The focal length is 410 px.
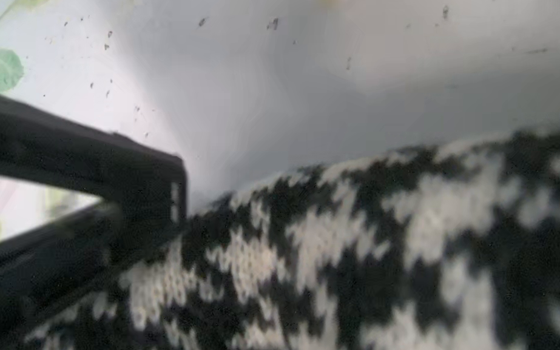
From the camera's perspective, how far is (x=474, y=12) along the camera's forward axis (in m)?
0.12

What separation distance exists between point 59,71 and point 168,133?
91 millimetres

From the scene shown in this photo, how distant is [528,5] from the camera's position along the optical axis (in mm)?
118

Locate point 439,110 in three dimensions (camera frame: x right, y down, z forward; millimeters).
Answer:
(47, -19, 125)

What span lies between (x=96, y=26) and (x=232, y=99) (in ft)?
0.33

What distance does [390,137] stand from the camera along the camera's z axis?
0.13 meters

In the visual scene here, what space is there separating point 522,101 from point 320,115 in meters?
0.06

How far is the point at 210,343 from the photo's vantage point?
88 mm

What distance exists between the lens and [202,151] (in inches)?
6.39

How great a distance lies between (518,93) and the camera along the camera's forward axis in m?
0.12

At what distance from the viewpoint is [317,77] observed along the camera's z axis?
14.4cm

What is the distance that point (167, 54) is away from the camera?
0.584 ft

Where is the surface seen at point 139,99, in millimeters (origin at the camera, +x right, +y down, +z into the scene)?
(-65, -33, 182)

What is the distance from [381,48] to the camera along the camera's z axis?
135 mm

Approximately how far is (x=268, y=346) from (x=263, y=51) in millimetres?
106

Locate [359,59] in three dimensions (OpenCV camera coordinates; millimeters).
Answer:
(27, -37, 138)
